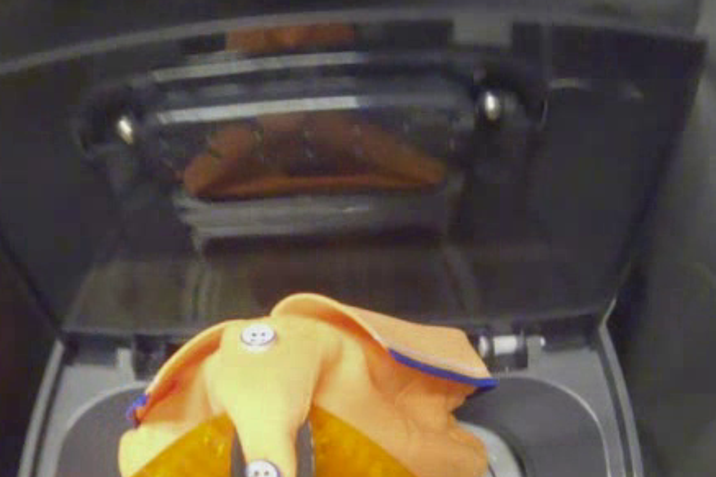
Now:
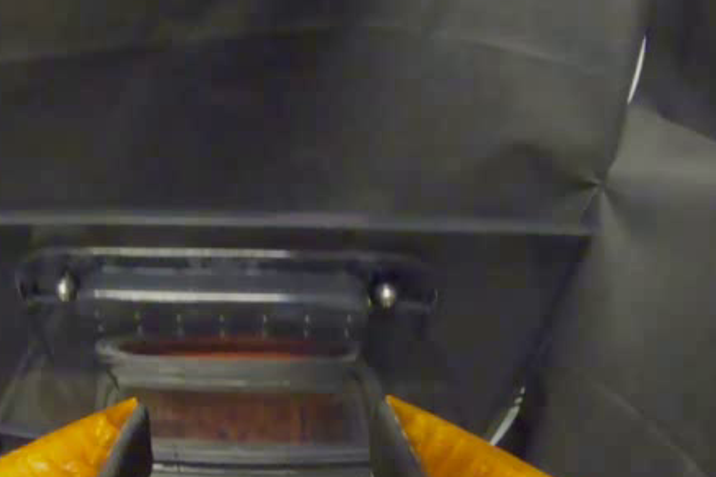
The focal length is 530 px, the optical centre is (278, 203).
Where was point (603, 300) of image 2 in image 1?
[693, 177]
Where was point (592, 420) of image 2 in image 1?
[694, 307]
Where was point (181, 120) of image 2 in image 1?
[247, 5]
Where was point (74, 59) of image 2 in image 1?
out of view
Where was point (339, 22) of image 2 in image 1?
out of view
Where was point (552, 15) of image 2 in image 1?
out of view
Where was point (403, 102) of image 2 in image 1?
out of view
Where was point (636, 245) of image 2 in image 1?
out of view
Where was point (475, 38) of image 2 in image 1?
out of view
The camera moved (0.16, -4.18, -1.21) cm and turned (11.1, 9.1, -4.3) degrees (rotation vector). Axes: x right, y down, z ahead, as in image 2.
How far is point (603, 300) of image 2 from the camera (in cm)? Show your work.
In image 1: (693, 177)
Lens distortion: too large to triangulate
Depth ≈ 58.1 cm
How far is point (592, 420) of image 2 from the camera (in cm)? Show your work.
In image 1: (694, 307)
Lens distortion: too large to triangulate
Depth ≈ 58.1 cm
